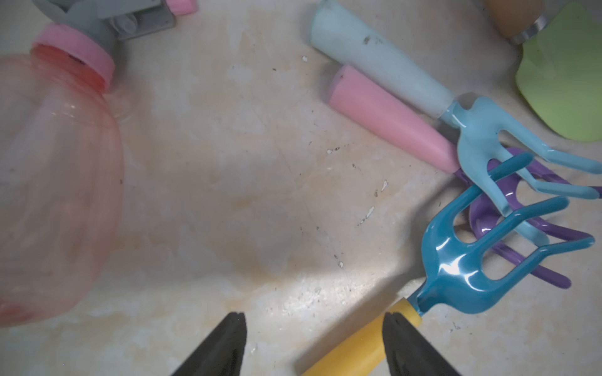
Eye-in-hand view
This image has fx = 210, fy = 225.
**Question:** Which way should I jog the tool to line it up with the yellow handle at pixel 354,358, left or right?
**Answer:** Right, no doubt.

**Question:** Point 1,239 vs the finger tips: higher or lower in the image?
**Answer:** In the image, point 1,239 appears higher than the finger tips.

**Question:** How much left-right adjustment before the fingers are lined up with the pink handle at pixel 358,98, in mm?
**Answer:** For the pink handle at pixel 358,98: 31 millimetres right.

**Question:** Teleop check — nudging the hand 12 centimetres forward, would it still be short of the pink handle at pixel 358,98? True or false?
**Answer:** False

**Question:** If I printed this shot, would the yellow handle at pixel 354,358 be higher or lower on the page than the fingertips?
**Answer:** The yellow handle at pixel 354,358 is lower in the shot.

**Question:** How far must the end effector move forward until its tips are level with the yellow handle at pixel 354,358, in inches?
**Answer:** 0.8 inches.

